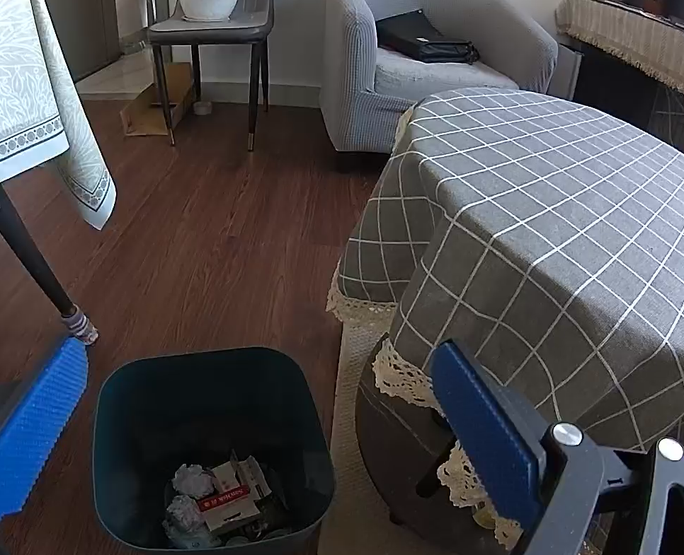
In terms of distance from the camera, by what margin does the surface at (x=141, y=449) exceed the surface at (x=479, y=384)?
16.0 inches

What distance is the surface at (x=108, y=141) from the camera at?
56.1 inches

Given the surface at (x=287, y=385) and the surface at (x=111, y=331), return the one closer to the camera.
The surface at (x=287, y=385)

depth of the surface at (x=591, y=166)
15.0 inches

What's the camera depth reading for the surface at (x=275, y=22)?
60.4 inches

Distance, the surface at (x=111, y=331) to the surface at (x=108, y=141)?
38.7 inches

